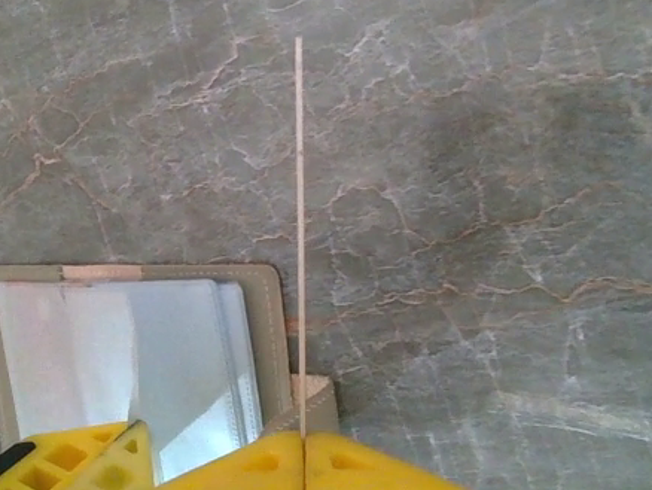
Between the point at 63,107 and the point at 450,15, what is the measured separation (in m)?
0.153

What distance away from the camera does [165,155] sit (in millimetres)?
210

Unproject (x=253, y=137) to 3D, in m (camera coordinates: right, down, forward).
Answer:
(-0.024, -0.036, 0.194)

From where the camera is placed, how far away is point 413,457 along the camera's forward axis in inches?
7.62

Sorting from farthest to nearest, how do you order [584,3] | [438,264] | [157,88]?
[157,88], [438,264], [584,3]

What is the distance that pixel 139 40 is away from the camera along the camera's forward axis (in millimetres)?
205

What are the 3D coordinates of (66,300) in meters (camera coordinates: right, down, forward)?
(-0.109, 0.023, 0.239)

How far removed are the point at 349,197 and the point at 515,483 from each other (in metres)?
0.102

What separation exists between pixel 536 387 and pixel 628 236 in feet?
0.167

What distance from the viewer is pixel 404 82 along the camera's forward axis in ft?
0.557

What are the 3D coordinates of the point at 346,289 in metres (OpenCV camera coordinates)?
(0.006, 0.015, 0.191)

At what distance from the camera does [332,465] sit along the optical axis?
80 millimetres

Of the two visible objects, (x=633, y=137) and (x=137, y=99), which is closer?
(x=633, y=137)

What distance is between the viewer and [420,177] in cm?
17.4

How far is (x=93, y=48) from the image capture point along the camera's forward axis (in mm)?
214

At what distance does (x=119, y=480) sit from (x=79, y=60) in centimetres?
15.2

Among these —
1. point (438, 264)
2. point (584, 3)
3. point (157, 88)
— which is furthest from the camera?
point (157, 88)

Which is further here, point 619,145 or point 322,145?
point 322,145

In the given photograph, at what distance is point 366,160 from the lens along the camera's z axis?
0.179 meters

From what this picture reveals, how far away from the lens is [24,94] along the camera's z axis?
233mm

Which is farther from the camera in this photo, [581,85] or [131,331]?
[131,331]

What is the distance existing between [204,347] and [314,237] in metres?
0.059

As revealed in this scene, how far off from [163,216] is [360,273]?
0.263 feet
